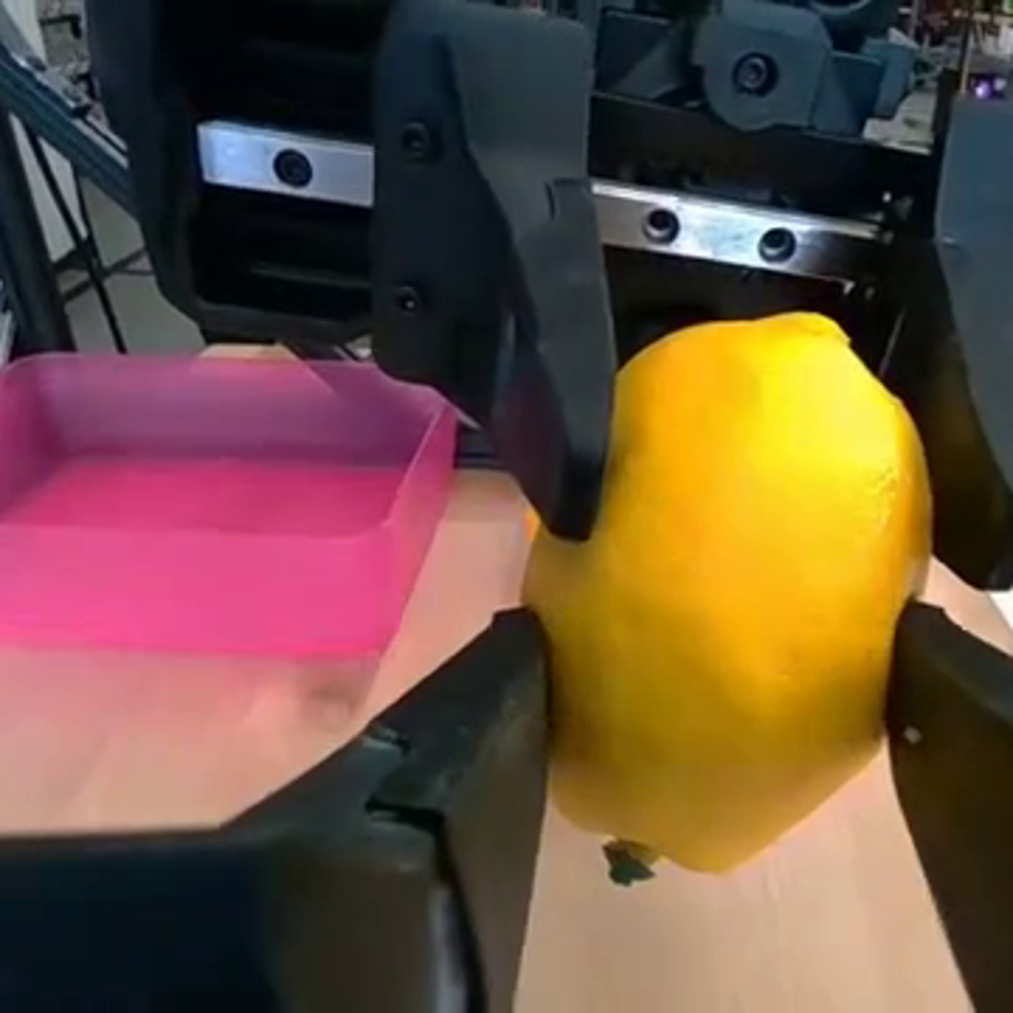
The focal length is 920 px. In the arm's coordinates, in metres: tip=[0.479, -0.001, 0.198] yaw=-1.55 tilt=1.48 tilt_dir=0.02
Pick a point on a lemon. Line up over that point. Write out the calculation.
Lemon: pixel (727, 589)
Where the gripper would land: (710, 658)
Gap right in the image ≈ -0.001 m
Gap up in the image ≈ -0.011 m, ignoring height (the point only appears above the landing spot because of the viewpoint)
Image right, in the arm's axes = (cos(yaw), sin(yaw)) = (cos(-1.55), sin(-1.55)) = (0.021, -1.000)
Image up, in the arm's axes = (-sin(yaw), cos(yaw)) = (1.000, 0.021)
Move = gap right × image right + gap up × image up = -0.001 × (0.021, -1.000) + (-0.011) × (1.000, 0.021) = (-0.011, 0.001) m
Goal = tip + move = (0.479, -0.001) + (-0.011, 0.001) = (0.468, 0.000) m
Length of the move = √((-0.011)² + 0.001²) = 0.011 m
Lined up to begin with (within 0.02 m)? 0.011 < 0.02, so yes
